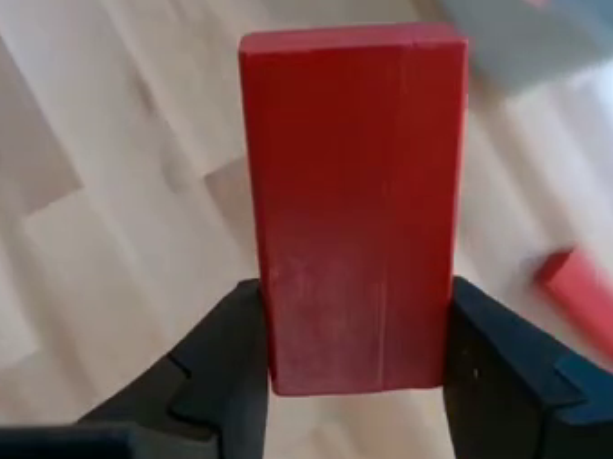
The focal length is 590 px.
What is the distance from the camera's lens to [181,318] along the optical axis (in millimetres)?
254

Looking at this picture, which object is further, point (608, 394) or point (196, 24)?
point (196, 24)

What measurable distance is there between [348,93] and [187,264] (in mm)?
192

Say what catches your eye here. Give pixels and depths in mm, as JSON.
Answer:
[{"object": "long red block", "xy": [355, 203], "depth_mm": 84}]

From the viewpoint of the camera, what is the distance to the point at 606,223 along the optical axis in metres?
0.318

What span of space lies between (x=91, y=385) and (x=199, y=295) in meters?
0.057

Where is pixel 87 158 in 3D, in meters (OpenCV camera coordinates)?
(-0.094, -0.031, 0.248)

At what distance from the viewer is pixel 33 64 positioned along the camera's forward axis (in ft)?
0.804

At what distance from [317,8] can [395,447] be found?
211 mm

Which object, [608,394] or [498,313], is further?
[498,313]

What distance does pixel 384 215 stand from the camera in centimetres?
8.5

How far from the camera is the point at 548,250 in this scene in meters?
0.307

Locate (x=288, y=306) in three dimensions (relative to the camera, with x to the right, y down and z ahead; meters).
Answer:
(-0.003, 0.012, 0.092)

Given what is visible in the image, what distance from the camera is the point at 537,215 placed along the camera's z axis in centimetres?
30.7

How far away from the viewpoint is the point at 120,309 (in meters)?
0.247

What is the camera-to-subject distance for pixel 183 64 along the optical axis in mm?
263

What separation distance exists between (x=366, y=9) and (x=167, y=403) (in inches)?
10.43

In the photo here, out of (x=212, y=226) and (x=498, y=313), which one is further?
(x=212, y=226)
